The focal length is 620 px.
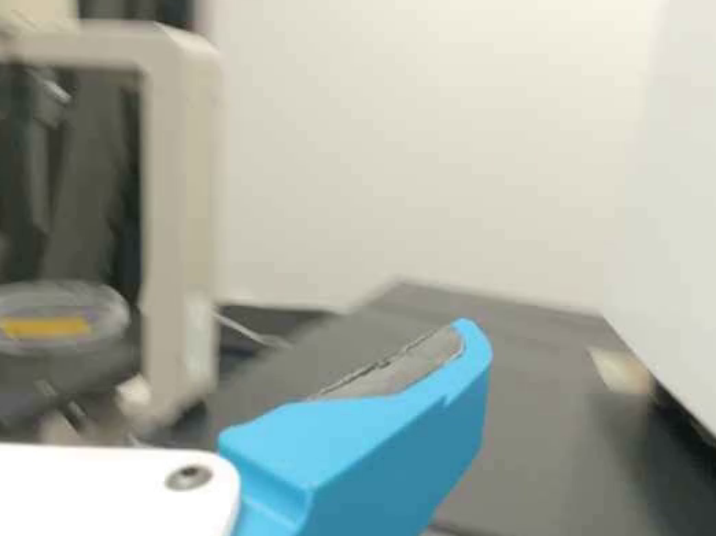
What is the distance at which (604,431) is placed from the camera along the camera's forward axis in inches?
16.42

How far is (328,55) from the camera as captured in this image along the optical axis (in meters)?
1.155

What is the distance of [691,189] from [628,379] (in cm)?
19.5

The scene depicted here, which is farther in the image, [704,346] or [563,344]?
[563,344]

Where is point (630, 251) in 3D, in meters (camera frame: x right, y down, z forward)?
(0.222, -0.013, 0.498)

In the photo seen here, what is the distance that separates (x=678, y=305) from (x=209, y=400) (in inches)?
12.40

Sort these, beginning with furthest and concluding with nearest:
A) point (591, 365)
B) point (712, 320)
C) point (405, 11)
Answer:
1. point (405, 11)
2. point (591, 365)
3. point (712, 320)

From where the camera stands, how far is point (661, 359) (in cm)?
40.7

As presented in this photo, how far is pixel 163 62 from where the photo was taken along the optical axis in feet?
1.154

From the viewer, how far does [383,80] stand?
3.703 feet

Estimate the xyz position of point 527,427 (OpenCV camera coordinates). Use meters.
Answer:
(0.114, 0.107, 0.414)

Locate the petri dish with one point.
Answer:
(47,320)

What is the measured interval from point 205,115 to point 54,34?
0.333 feet

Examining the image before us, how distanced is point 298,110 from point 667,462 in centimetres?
96.7

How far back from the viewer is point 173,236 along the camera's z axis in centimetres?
36.8

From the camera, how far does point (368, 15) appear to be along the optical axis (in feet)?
3.671

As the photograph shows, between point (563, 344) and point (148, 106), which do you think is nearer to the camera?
point (148, 106)

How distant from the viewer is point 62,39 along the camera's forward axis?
37.4 centimetres
